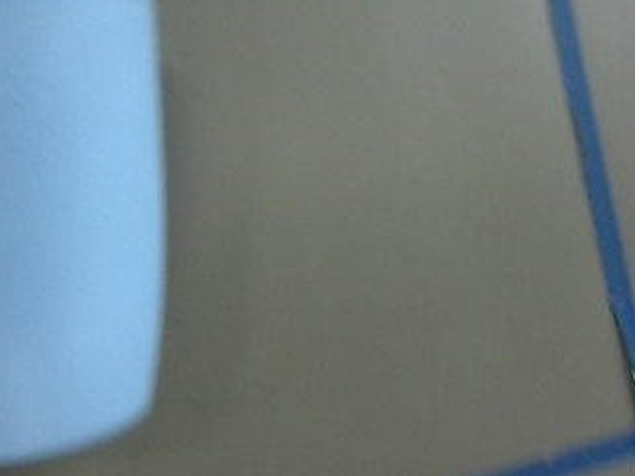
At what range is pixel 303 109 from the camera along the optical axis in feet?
0.923

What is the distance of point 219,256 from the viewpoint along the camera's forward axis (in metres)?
0.273

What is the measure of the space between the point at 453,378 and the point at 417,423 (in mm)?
18

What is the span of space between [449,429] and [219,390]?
2.95 inches

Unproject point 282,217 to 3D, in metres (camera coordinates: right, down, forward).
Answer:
(-0.011, -0.006, 0.279)

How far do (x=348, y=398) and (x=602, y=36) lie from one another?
0.151 meters

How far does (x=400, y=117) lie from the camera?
29.0 cm

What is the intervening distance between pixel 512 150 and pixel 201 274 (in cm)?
11.0

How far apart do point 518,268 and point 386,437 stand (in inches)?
2.73

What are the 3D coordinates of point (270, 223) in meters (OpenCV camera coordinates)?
(-0.014, -0.005, 0.278)

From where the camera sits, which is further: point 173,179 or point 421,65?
point 421,65

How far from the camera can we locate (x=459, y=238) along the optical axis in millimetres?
294

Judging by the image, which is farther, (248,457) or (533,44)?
(533,44)

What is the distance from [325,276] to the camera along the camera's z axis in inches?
11.11

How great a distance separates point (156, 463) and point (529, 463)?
12.0cm

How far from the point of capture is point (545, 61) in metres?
0.304

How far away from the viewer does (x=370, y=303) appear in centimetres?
28.6

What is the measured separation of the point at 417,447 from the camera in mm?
290

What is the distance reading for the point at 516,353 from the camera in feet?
0.981

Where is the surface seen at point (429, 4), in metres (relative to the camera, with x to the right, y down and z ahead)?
(0.037, -0.076, 0.293)

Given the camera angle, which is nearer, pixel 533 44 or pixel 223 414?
pixel 223 414
